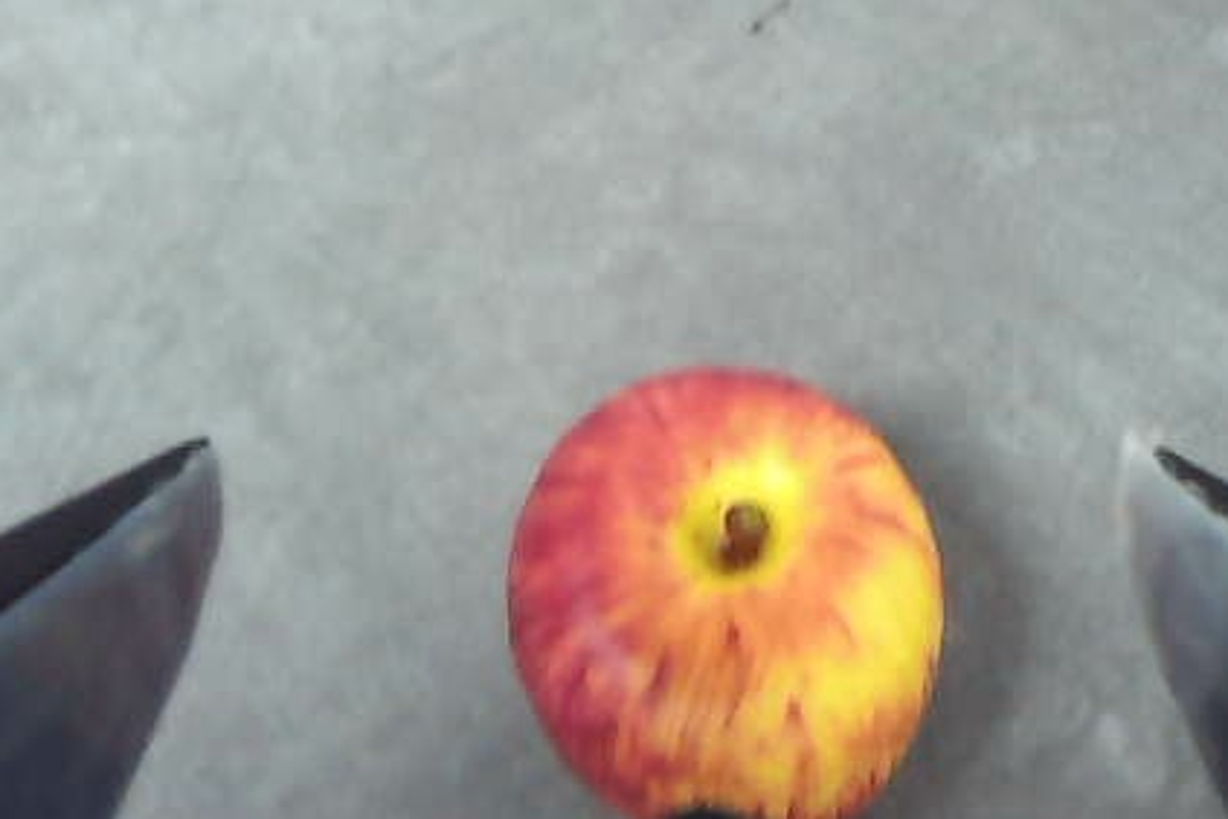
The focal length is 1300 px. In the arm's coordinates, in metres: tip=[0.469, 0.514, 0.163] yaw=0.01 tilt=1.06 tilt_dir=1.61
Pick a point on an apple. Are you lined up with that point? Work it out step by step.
Apple: at (727, 591)
Spot straight below the gripper: (698, 711)
Gap right in the image: about 0.004 m
Gap up in the image: about 0.016 m
Image right, in the arm's axes = (cos(yaw), sin(yaw)) = (cos(0.01), sin(0.01)) = (1.000, 0.010)
Image up, in the arm's axes = (-sin(yaw), cos(yaw)) = (-0.010, 1.000)
Move = gap right * image right + gap up * image up = 0.004 * (1.000, 0.010) + 0.016 * (-0.010, 1.000) = (0.004, 0.016) m
New position = tip + move = (0.469, 0.514) + (0.004, 0.016) = (0.473, 0.530) m
Length of the move = sqrt(0.004^2 + 0.016^2) = 0.016 m
Lined up (within 0.02 m)? 0.016 < 0.02, so yes
